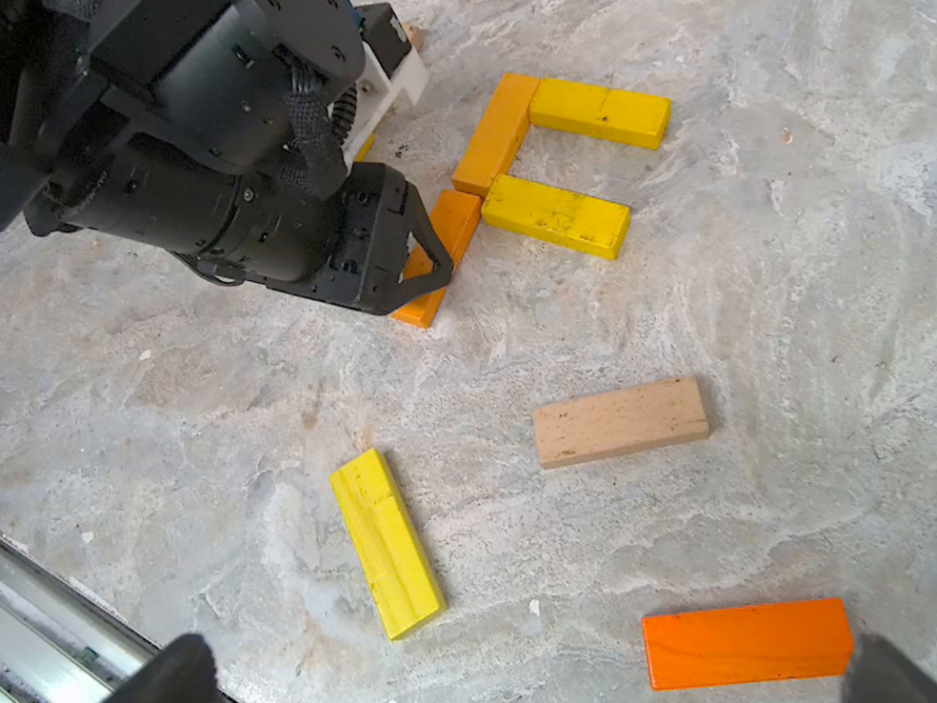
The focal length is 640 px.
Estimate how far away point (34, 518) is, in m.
0.40
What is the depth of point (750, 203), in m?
0.39
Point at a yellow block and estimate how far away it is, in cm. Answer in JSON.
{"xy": [397, 570], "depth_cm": 32.9}
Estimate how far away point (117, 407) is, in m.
0.42
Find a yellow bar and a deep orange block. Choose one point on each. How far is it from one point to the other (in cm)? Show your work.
Yellow bar: pixel (588, 110), depth ≈ 42.6 cm
Deep orange block: pixel (766, 641), depth ≈ 28.7 cm
Difference across the image ≈ 26.8 cm
Depth difference = 42.6 − 28.7 = 13.9 cm
Total distance = √(difference across the image² + depth difference²) = √(26.8² + 13.9²) = 30.2 cm
